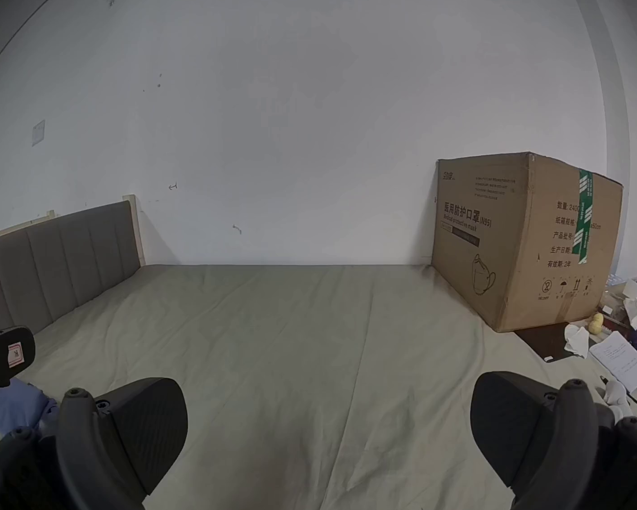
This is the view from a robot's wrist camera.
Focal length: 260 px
Measured from the camera, the point at (225, 453) is 30 centimetres away.
Of the point at (545, 284) and the point at (175, 225), the one in front from the camera's view is the point at (545, 284).
Along the camera's viewing axis, the point at (282, 76) is 95 centimetres out.
The Euclidean distance from the point at (175, 225) to the point at (545, 284) measures 152 centimetres.
Of the point at (539, 317) and the point at (392, 90), the one with the larger depth is the point at (392, 90).
